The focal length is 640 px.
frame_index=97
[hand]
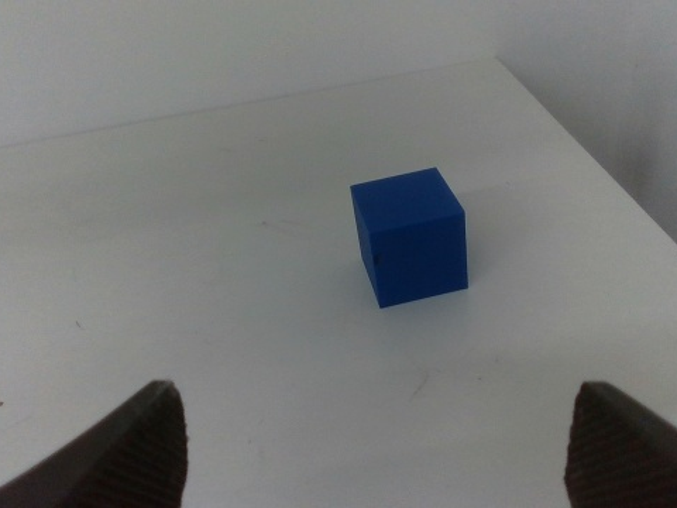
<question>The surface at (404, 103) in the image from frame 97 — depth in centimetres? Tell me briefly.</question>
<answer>Looks like 57 centimetres.</answer>
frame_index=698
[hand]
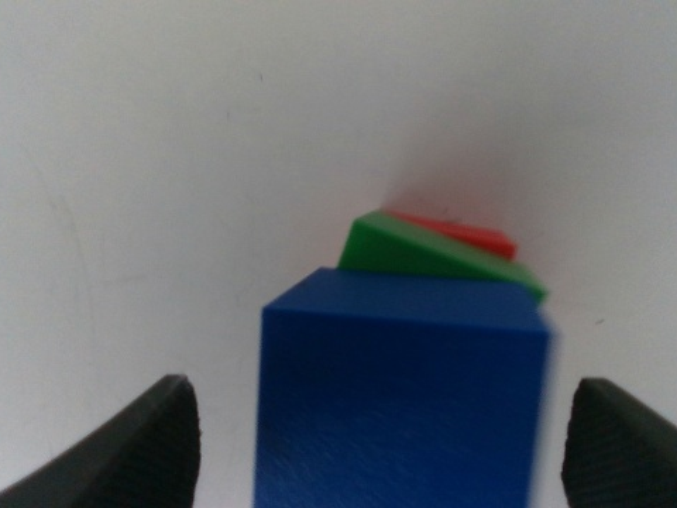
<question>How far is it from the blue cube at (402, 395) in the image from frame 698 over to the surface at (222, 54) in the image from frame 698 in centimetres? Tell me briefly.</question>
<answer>Approximately 17 centimetres.</answer>
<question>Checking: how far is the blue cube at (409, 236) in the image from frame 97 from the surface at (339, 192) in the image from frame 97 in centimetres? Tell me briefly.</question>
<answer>roughly 15 centimetres</answer>
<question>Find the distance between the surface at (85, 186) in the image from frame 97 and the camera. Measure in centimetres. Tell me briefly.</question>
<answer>Maybe 53 centimetres.</answer>
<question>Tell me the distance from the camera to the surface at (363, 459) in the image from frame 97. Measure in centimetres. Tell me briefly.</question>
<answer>27 centimetres from the camera.</answer>
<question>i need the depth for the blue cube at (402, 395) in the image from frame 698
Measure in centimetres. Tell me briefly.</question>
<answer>Maybe 14 centimetres.</answer>
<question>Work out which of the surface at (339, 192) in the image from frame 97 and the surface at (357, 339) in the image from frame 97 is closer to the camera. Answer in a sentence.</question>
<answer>It looks like the surface at (357, 339) in the image from frame 97 is nearer.</answer>
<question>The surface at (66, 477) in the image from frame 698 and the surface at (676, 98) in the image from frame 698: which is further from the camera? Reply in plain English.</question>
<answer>The surface at (676, 98) in the image from frame 698, I'd say.</answer>
